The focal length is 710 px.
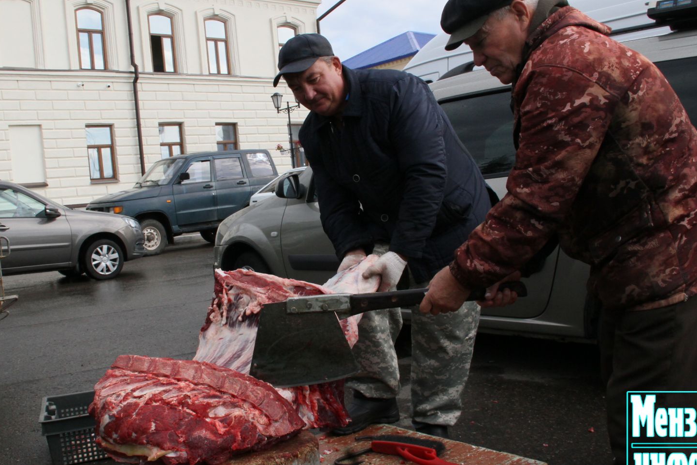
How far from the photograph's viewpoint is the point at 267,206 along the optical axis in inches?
258

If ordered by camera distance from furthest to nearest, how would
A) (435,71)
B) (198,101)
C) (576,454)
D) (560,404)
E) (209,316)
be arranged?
(198,101) > (435,71) > (560,404) > (576,454) > (209,316)

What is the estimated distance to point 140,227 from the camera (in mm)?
13195

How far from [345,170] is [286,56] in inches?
25.1

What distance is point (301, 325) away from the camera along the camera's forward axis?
240 cm

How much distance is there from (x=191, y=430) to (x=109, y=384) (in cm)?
42

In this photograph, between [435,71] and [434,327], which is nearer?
[434,327]

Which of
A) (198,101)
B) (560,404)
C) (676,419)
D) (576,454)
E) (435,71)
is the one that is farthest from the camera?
(198,101)

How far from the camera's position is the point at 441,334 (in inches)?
132

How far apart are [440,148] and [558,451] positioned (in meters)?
1.65

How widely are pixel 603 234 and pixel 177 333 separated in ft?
17.8

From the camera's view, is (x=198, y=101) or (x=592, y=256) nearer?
(x=592, y=256)

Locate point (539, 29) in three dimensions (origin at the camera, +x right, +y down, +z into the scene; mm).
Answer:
(576, -612, 2153)

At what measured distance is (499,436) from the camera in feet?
12.5

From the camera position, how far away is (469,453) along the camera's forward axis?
292cm

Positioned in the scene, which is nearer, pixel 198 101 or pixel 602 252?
pixel 602 252

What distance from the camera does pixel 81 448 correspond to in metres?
3.83

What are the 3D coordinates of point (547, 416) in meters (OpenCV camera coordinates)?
(1.14, 1.05, 4.04)

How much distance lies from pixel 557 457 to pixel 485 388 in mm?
1157

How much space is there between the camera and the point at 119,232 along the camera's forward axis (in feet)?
39.1

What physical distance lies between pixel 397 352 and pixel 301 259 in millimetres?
1071

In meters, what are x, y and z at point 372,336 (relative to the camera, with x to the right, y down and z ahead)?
(0.12, 0.52, 3.52)

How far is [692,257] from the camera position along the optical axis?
2073 mm
